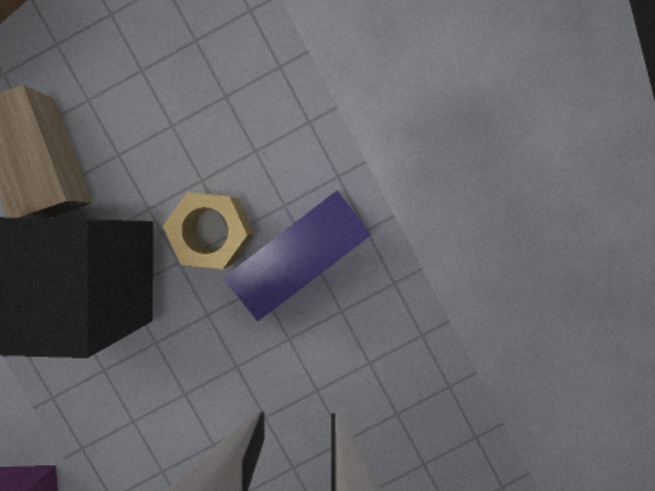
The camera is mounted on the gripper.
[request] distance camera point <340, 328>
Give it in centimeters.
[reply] About 21.9 cm from the camera.
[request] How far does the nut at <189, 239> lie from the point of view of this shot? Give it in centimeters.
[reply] Around 20.2 cm.
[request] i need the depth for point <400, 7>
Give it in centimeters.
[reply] About 20.7 cm from the camera.
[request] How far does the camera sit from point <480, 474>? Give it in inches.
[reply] About 8.8 in.
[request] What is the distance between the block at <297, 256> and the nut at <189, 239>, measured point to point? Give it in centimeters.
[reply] That's roughly 6.0 cm.
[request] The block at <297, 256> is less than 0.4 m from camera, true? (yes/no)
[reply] yes
